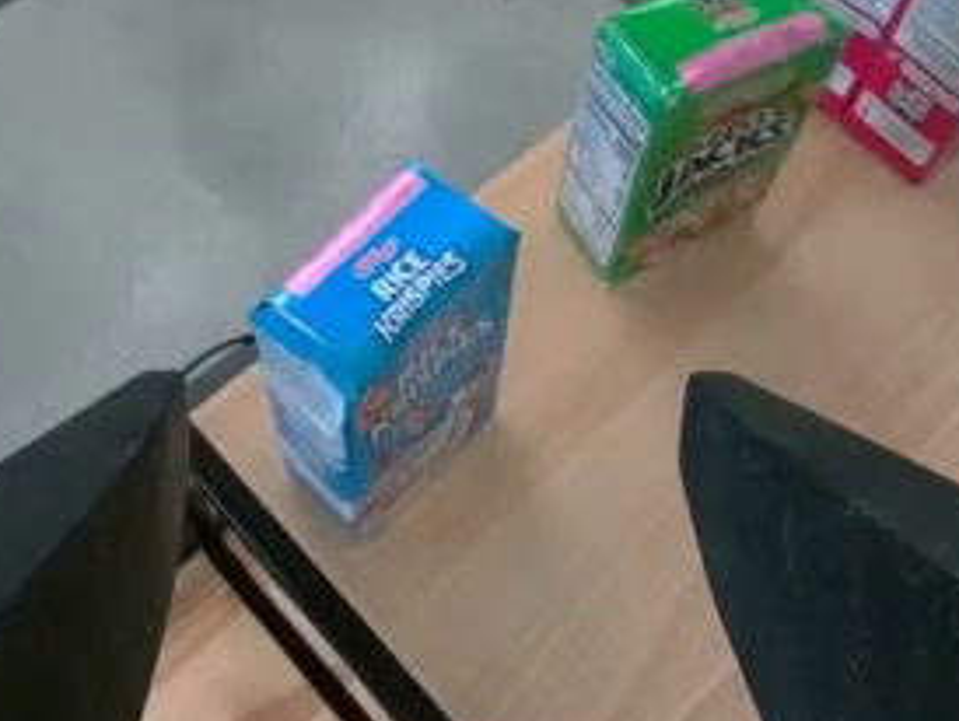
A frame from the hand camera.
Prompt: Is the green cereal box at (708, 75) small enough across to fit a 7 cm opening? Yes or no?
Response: no

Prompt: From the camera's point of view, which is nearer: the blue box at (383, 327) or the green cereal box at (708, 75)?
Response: blue box

